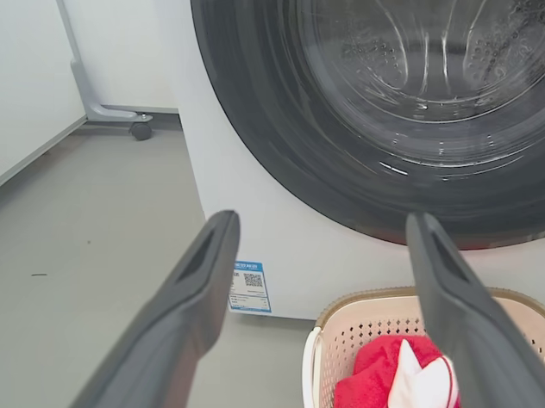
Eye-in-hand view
(1) Could you work out the distance between the machine at pixel 331,267 and point 541,270? Answer in a sentence.
Solution: I'd say 25.5 centimeters.
(2) What's the extra depth of point 15,69 beyond the machine at pixel 331,267? Tell me briefly.
Solution: Around 40.1 centimeters deeper.
(3) What's the depth of point 470,343 in this frame? Answer in a sentence.
Solution: The depth is 6.7 centimeters.
(4) Compute the depth of point 15,230 in camera coordinates. Tell me briefly.
Solution: Close to 95.0 centimeters.
(5) Point 541,270 vs point 252,21: is the first one nearer the camera? Yes or no?
Solution: No
(6) Depth of point 365,71 from the viewer? Tell me briefly.
Solution: Around 43.6 centimeters.
